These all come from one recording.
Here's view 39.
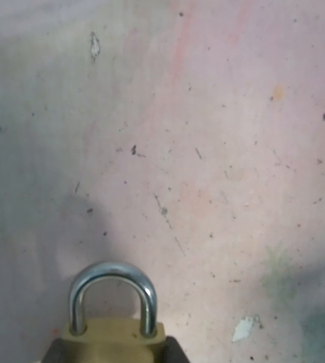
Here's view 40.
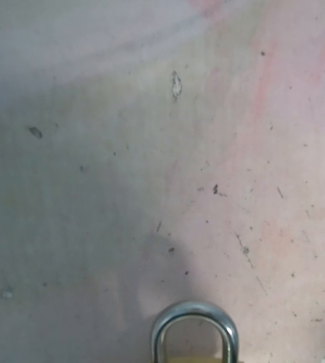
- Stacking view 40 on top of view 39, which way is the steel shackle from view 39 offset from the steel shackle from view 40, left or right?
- left
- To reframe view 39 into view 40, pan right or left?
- left
